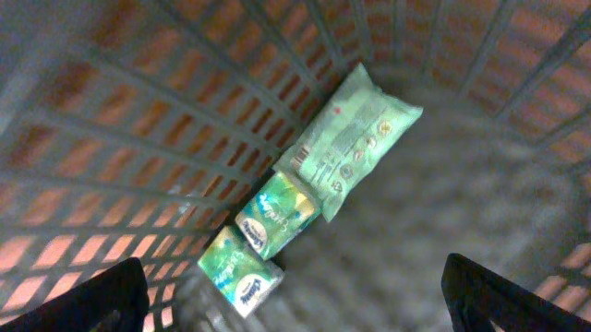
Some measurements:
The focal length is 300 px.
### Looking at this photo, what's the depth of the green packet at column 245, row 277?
Approx. 11.3 inches.

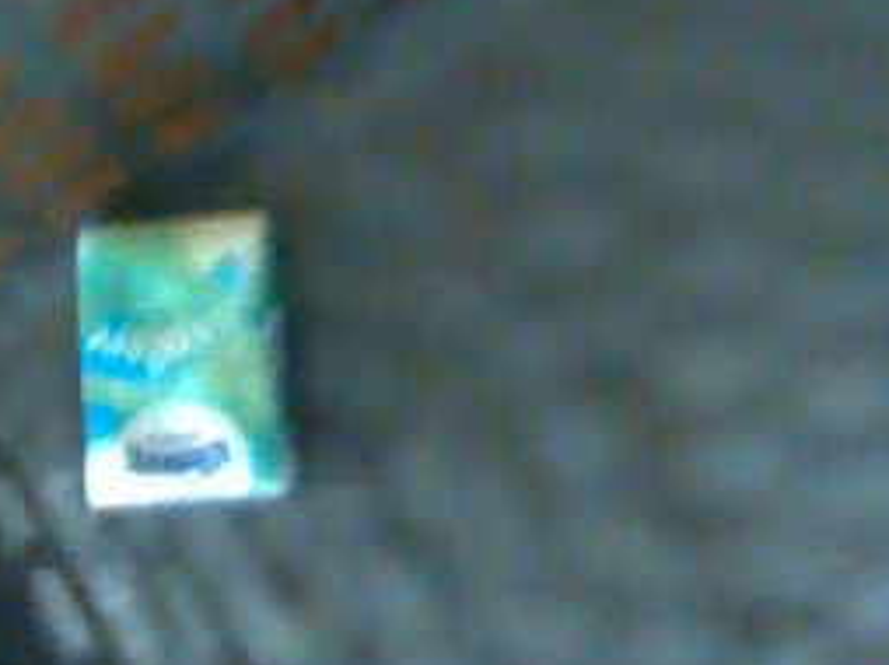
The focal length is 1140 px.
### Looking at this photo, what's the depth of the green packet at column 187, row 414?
Approx. 11.7 inches.

